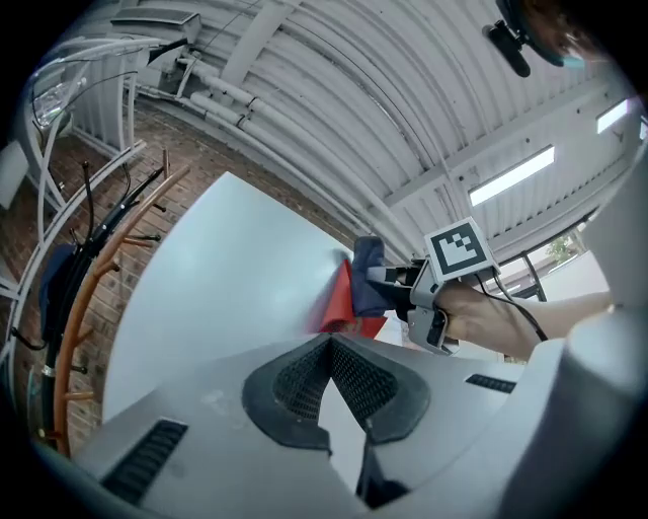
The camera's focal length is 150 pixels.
Operator: Let me know the depth of the spot at pixel (197, 332). I need it in inches.
Robot: Around 4 inches.
Operator: How far back from the lens is the spot at pixel (396, 143), in inches?
Robot: Around 46 inches.
Operator: Tell me how far it is between the spot at pixel (324, 220) and the spot at pixel (342, 228). I need it in inches.
Robot: Around 10 inches.
Operator: How far is the spot at pixel (324, 220) from where the picture was taken, in inches?
Robot: Around 55 inches.
Operator: So how far is the spot at pixel (236, 332) from the spot at pixel (423, 165), in inches?
Robot: Around 74 inches.
Operator: What's nearer the camera in this picture, the spot at pixel (239, 194) or the spot at pixel (423, 165)?
Robot: The spot at pixel (239, 194).
Operator: Which sits closer to the camera, the spot at pixel (342, 228) or the spot at pixel (236, 332), in this frame?
Robot: The spot at pixel (236, 332).
